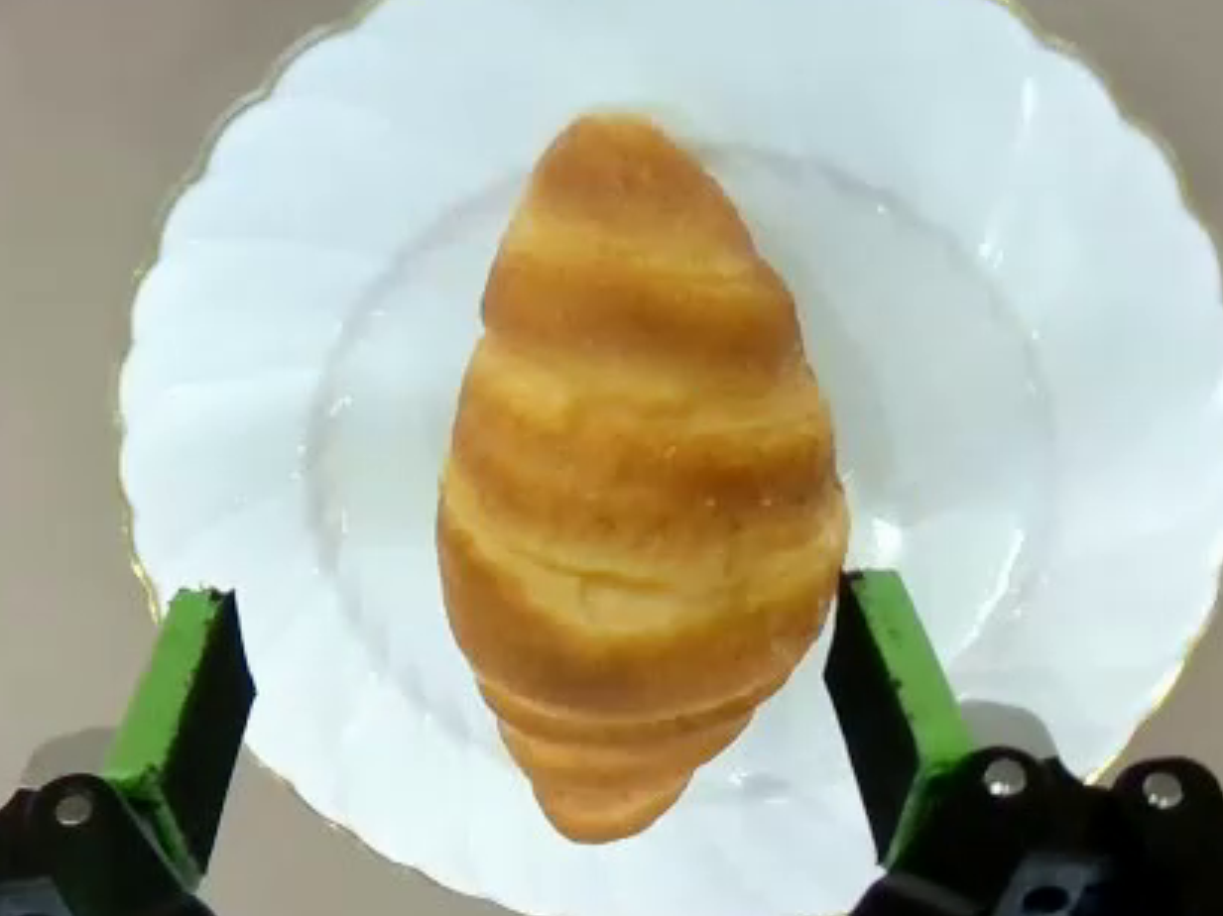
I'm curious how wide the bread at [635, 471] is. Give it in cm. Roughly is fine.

About 6 centimetres

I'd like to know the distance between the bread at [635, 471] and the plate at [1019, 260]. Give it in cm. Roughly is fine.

About 8 centimetres

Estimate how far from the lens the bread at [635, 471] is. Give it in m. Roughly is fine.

About 0.15 metres

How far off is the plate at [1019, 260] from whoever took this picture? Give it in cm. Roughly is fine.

About 16 centimetres

